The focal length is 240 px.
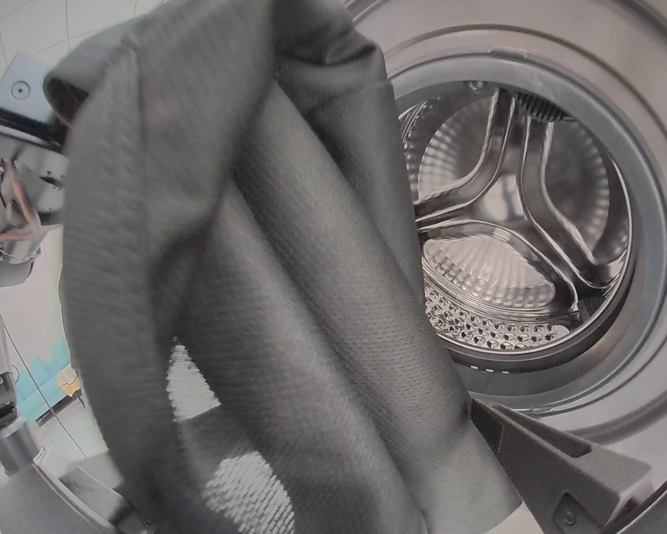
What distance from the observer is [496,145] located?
0.315m

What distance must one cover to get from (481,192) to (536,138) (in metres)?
0.131

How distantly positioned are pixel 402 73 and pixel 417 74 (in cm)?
1.3

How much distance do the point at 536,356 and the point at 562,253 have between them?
233 millimetres

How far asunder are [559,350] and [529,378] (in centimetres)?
4.5

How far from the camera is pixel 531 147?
27.5 cm

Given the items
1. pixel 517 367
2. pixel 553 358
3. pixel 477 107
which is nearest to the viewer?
pixel 553 358

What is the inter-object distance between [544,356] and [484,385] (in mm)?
76

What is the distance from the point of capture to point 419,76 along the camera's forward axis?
125 mm

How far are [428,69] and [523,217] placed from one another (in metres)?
0.334

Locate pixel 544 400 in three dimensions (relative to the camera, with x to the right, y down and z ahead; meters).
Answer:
(0.189, 0.119, 0.142)

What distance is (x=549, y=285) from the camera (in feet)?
1.119

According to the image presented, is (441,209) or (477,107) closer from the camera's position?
(477,107)

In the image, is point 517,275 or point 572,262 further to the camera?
point 517,275

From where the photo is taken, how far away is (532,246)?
33.4 cm

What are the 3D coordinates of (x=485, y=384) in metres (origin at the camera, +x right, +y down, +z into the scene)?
(0.171, 0.132, 0.214)

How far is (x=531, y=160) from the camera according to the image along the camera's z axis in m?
0.281

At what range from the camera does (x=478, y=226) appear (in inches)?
15.95

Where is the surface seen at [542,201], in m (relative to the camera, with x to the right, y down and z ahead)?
(0.336, -0.114, 0.291)

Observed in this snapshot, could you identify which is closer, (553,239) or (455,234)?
(553,239)

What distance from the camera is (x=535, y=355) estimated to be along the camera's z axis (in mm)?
202

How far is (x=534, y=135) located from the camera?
0.872 ft

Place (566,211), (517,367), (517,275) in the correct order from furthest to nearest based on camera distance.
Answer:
(517,275) → (566,211) → (517,367)
